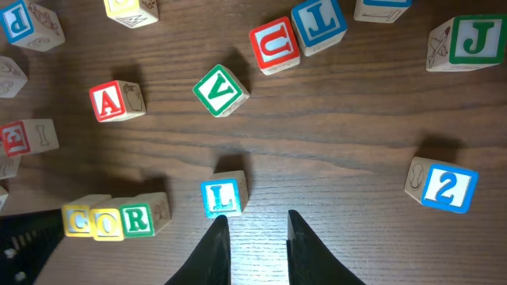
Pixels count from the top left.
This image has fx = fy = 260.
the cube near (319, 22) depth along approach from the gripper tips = 12.2 cm
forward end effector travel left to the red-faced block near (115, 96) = 13.5 cm
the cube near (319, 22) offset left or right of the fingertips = 4.6 cm right
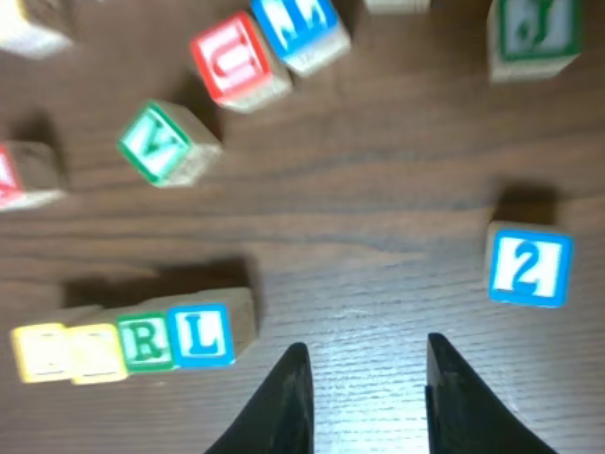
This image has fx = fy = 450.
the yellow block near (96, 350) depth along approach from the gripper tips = 10.3 cm
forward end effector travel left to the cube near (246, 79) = 13.1 cm
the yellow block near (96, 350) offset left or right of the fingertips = 13.1 cm left
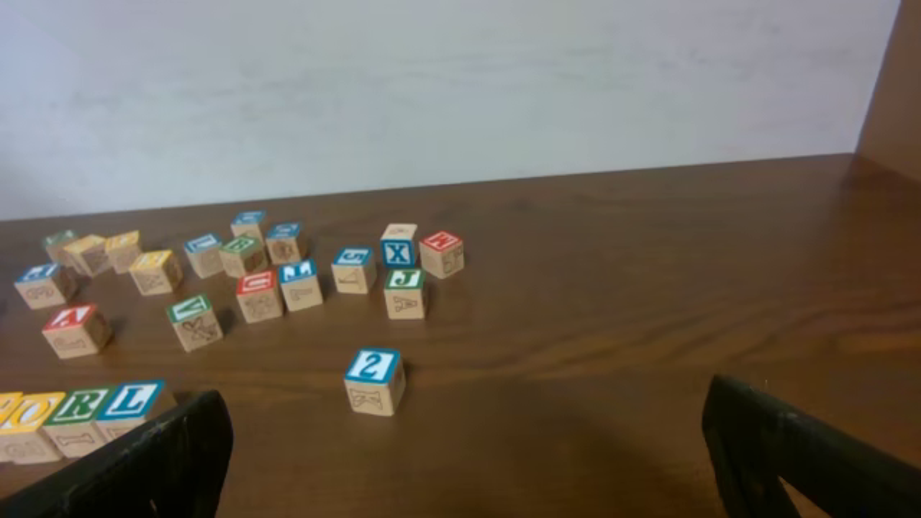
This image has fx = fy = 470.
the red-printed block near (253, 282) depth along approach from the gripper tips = 27.5 cm
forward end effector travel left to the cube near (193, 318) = 23.3 cm
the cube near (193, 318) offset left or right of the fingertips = 20.4 cm left
